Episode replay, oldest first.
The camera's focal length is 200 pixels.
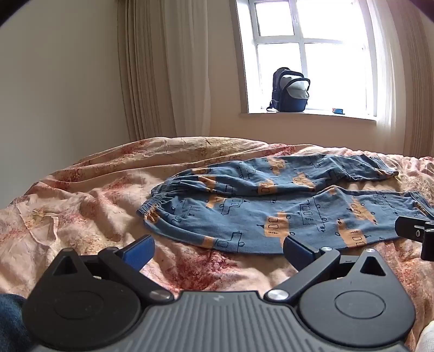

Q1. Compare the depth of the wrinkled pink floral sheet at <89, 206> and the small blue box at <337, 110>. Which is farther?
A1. the small blue box

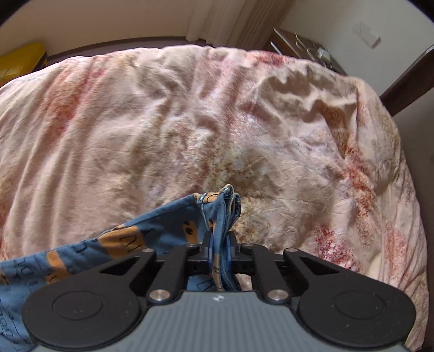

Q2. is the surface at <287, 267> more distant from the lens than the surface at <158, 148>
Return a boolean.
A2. false

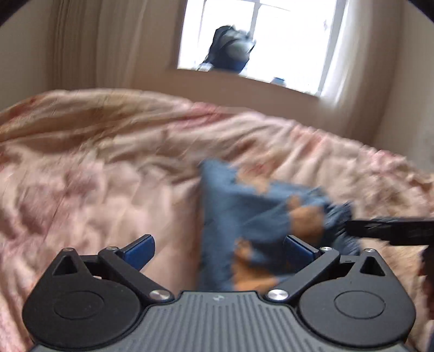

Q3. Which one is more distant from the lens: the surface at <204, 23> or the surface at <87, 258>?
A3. the surface at <204, 23>

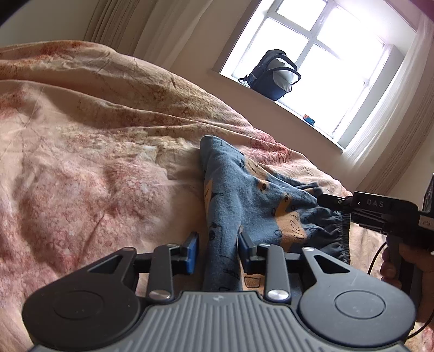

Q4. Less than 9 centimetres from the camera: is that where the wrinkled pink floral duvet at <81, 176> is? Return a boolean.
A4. false

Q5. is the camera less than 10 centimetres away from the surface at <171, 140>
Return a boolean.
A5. false

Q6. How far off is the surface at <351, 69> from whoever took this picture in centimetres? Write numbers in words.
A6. one hundred sixty-six centimetres

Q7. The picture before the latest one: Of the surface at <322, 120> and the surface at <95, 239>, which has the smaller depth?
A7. the surface at <95, 239>

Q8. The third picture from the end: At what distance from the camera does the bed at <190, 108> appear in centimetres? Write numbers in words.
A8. twenty-six centimetres

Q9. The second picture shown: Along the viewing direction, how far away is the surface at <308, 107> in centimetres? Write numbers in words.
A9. thirty-two centimetres

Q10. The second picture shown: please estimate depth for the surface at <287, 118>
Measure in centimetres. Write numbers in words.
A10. thirty centimetres

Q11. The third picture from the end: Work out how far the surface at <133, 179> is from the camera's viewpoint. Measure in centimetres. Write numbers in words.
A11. twenty-one centimetres

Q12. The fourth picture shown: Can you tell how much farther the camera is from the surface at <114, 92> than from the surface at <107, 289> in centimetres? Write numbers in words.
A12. twenty centimetres

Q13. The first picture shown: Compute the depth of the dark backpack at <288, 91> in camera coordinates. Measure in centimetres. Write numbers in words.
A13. one hundred fifty-eight centimetres

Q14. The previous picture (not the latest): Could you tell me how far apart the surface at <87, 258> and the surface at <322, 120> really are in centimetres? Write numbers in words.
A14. one hundred eighty centimetres

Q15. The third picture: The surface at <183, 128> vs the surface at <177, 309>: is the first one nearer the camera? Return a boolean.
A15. false

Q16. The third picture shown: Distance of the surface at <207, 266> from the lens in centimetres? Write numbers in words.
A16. fifteen centimetres

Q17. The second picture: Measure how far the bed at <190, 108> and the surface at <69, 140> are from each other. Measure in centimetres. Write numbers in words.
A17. sixteen centimetres

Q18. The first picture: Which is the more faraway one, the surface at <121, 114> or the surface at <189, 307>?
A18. the surface at <121, 114>

